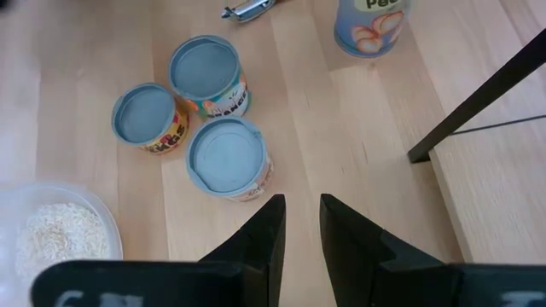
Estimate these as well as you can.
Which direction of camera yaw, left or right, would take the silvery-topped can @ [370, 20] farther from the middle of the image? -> Left
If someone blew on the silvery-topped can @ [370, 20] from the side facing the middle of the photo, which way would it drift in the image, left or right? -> Right
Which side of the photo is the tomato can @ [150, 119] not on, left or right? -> Right
